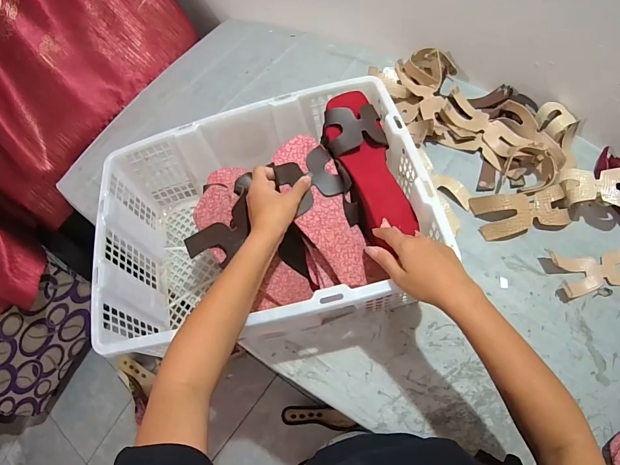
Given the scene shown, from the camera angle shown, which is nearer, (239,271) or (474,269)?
(239,271)

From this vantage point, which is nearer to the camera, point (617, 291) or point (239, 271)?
point (239, 271)

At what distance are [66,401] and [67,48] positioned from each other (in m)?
1.341

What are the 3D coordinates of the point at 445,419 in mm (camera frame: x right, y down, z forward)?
(192, 260, 501)

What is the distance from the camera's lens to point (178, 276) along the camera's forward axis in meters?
0.671

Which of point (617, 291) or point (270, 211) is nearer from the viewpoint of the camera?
point (270, 211)

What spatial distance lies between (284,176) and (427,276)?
234mm

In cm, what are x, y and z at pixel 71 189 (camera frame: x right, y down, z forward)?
(-55.5, -10.7, 82.4)

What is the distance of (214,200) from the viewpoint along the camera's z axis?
530mm

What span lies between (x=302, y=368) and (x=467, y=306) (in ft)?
0.934

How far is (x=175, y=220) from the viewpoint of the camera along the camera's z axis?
731 millimetres

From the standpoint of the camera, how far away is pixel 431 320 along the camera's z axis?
0.573m

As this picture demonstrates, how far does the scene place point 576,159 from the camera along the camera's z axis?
67.0cm

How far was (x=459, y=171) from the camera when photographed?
68.8 cm

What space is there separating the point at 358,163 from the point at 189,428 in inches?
15.77

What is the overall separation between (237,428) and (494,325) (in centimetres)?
111.9

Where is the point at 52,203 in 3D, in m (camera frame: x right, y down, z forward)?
(-0.704, -0.088, 0.944)

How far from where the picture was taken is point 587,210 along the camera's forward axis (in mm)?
610

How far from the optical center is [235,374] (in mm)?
1343

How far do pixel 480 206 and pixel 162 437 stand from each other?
57.7cm

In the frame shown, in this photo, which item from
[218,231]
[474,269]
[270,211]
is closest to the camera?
[270,211]

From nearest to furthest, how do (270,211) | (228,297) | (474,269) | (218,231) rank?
1. (228,297)
2. (270,211)
3. (218,231)
4. (474,269)

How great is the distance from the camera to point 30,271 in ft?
2.891
